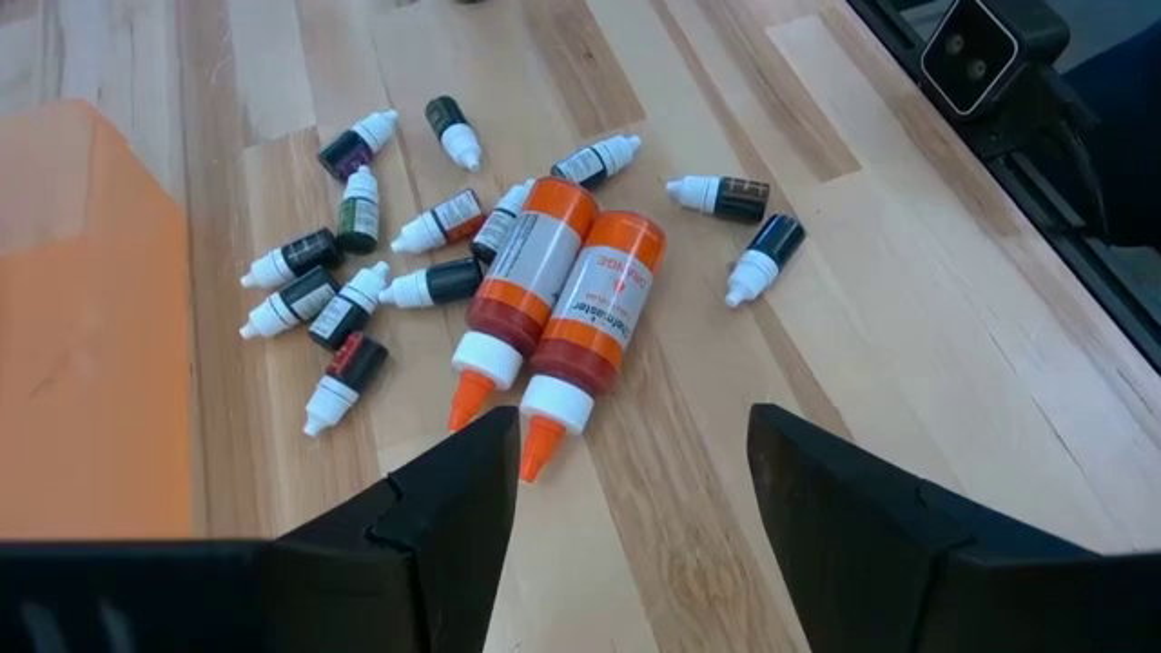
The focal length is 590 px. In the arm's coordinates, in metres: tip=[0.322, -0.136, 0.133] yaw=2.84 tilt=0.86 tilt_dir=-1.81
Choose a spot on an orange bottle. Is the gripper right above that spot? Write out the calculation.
Orange bottle: pixel (583, 345)
Going straight down, the gripper lands at: (636, 551)
Gap right in the picture ≈ -0.017 m
Gap up in the picture ≈ 0.072 m
Picture right, in the arm's axes = (cos(yaw), sin(yaw)) = (cos(2.84), sin(2.84)) = (-0.955, 0.297)
Picture up, in the arm's axes = (-sin(yaw), cos(yaw)) = (-0.297, -0.955)
Move = gap right × picture right + gap up × picture up = -0.017 × (-0.955, 0.297) + 0.072 × (-0.297, -0.955) = (-0.005, -0.074) m
Target = tip + move = (0.322, -0.136) + (-0.005, -0.074) = (0.317, -0.210) m
Distance to move = √((-0.005)² + (-0.074)²) = 0.074 m
Lined up (within 0.02 m)? 0.074 ≥ 0.02, so no
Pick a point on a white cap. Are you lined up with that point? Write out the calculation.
White cap: pixel (485, 354)
Going straight down, the gripper lands at: (636, 551)
Gap right in the picture ≈ -0.058 m
Gap up in the picture ≈ 0.072 m
Picture right, in the arm's axes = (cos(yaw), sin(yaw)) = (cos(2.84), sin(2.84)) = (-0.955, 0.297)
Picture up, in the arm's axes = (-sin(yaw), cos(yaw)) = (-0.297, -0.955)
Move = gap right × picture right + gap up × picture up = -0.058 × (-0.955, 0.297) + 0.072 × (-0.297, -0.955) = (0.034, -0.086) m
Target = tip + move = (0.322, -0.136) + (0.034, -0.086) = (0.356, -0.222) m
Distance to move = √(0.034² + (-0.086)²) = 0.092 m
Lined up (within 0.02 m)? 0.092 ≥ 0.02, so no
